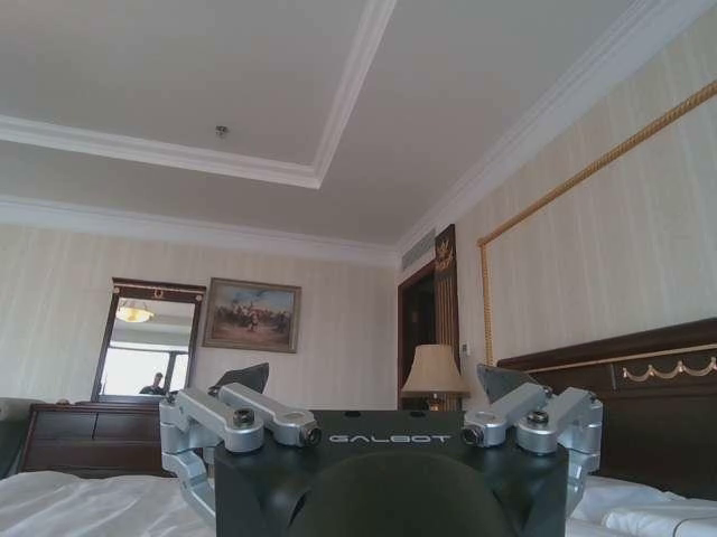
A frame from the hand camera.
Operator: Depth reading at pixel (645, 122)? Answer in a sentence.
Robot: The range from the camera to pixel (645, 122) is 1.71m.
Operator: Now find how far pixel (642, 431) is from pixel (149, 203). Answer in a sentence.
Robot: From pixel (149, 203) to pixel (642, 431) it is 3.53m.
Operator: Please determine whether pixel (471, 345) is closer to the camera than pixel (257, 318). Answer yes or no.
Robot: yes
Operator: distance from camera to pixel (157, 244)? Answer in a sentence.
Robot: In this image, the depth of pixel (157, 244) is roughly 3.76m.
